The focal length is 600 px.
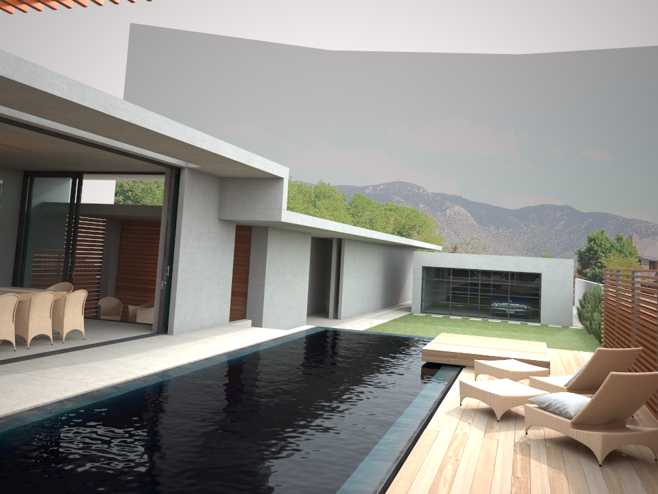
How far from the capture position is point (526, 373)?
839 centimetres

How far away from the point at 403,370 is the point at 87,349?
4.98 meters

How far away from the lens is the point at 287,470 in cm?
493

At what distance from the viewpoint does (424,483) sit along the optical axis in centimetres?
480

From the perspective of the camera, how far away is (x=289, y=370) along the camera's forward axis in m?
8.98

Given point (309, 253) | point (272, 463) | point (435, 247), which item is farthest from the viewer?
point (435, 247)

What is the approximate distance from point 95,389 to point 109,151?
4.45 meters

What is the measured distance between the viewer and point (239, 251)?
17.5 m

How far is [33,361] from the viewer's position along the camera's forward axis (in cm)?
859

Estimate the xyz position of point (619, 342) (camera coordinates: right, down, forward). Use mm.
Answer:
(4827, 1578, 10187)

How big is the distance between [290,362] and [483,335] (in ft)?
39.1

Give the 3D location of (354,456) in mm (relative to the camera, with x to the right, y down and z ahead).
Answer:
(220, 1788, 5362)

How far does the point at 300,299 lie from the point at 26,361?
10.3 metres

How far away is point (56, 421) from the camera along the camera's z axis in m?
5.88

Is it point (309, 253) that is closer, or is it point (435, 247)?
point (309, 253)

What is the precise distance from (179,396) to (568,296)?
21950 millimetres

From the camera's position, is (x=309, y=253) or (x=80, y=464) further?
(x=309, y=253)

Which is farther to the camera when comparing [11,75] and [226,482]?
[11,75]

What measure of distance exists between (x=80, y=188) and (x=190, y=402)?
8.47 m

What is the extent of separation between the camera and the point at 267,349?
10785 millimetres

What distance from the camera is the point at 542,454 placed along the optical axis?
18.7 ft

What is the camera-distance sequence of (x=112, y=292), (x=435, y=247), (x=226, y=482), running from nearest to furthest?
(x=226, y=482) < (x=112, y=292) < (x=435, y=247)

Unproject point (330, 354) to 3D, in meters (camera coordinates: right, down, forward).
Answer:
(0.02, 1.84, 10.57)
